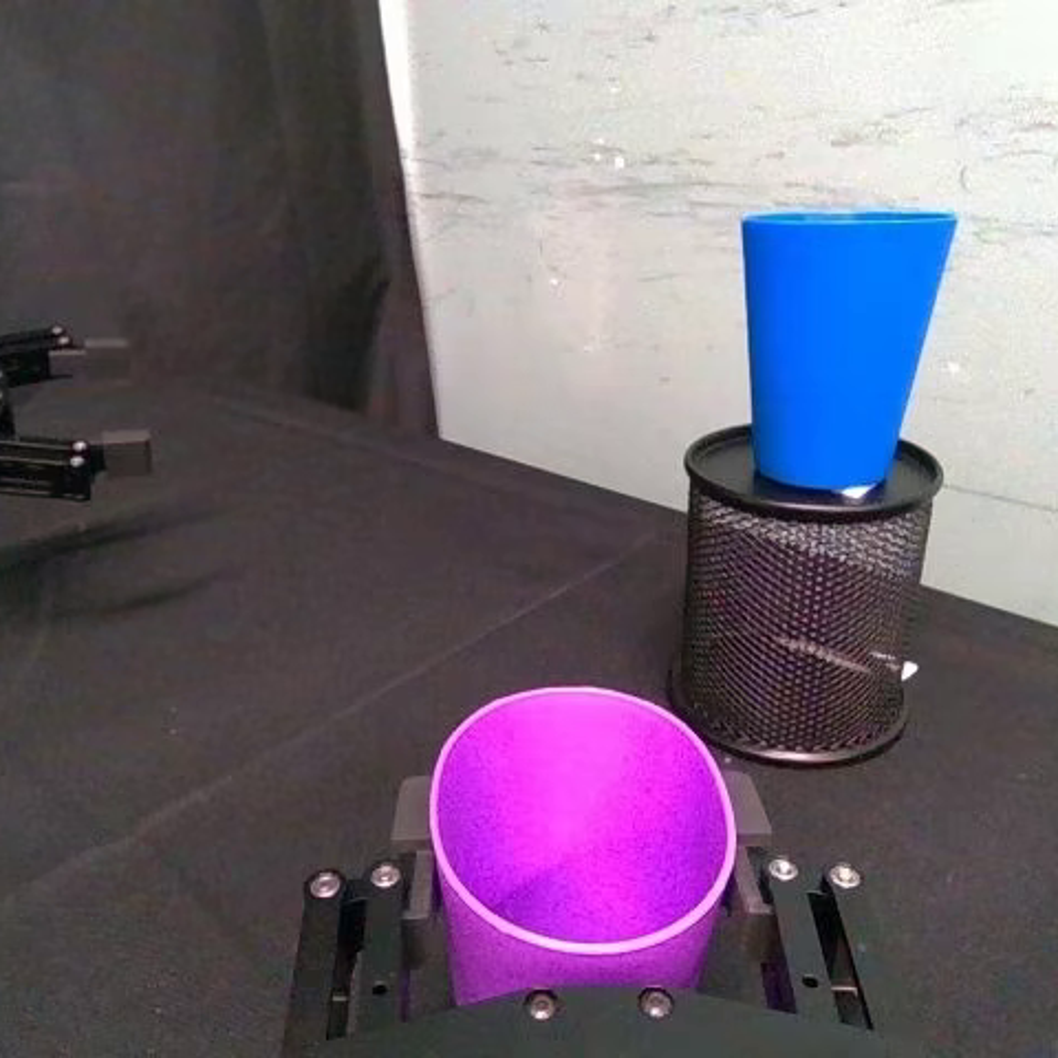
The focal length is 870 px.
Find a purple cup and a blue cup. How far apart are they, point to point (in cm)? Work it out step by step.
Purple cup: pixel (580, 803), depth ≈ 17.1 cm
Blue cup: pixel (838, 285), depth ≈ 24.9 cm
Offset across the image ≈ 14.8 cm
Depth offset = 24.9 - 17.1 = 7.8 cm
Total distance = √(offset across the image² + depth offset²) = √(14.8² + 7.8²) = 16.7 cm
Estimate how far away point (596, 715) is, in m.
0.165
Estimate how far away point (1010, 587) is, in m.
0.658
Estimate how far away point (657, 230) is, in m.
0.789
